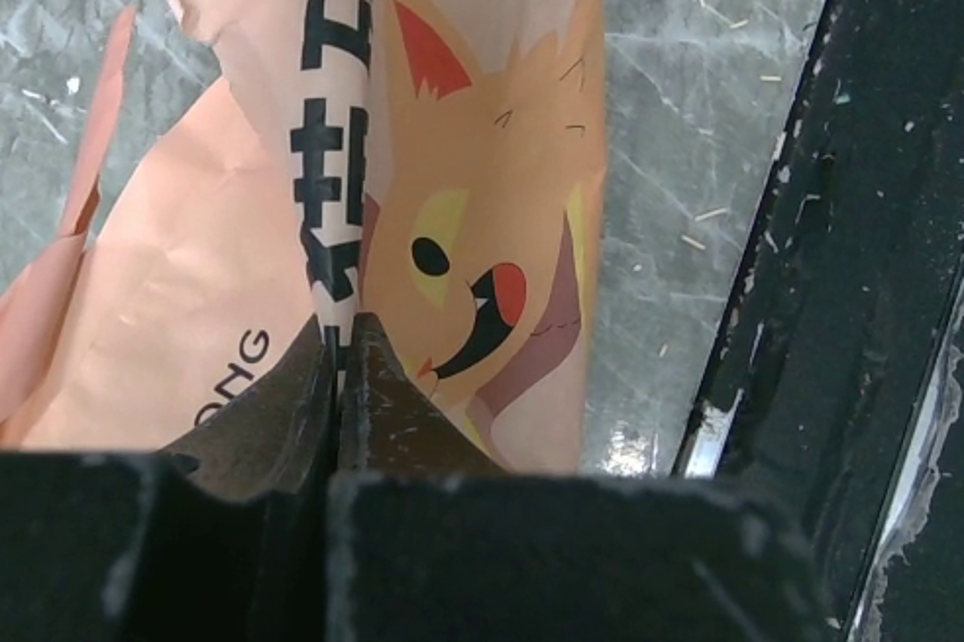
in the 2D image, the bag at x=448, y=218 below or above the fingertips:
above
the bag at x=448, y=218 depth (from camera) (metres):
0.175
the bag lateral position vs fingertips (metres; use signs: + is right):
+0.021
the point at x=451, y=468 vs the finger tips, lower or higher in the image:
lower
